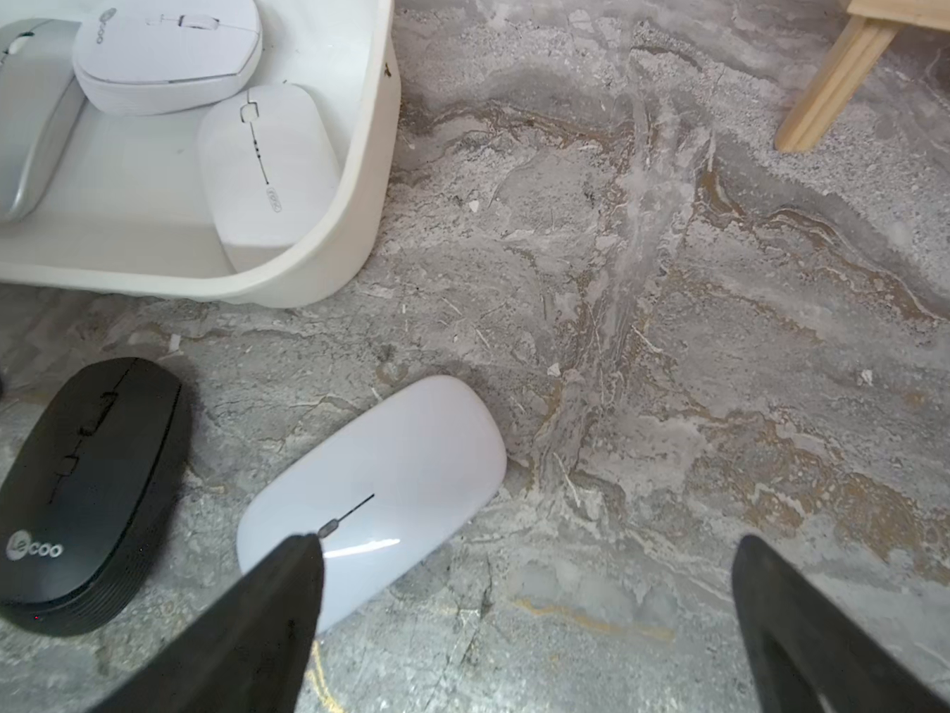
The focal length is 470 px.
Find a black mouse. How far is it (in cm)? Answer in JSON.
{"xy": [77, 523], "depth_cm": 17.7}
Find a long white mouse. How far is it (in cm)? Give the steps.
Location: (386, 487)
Endpoints: (325, 439), (420, 560)
Size in pixels = √((420 - 325)² + (560 - 439)²) = 154 px
Physical size ≈ 5.9 cm
Distance from the camera = focal length × physical size / size in pixels = 470 × 5.9 / 154 = 18.0 cm
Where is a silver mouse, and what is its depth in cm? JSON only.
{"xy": [11, 97], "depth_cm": 23.7}
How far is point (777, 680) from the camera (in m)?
0.08
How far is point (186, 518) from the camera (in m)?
0.21
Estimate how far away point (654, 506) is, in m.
0.20
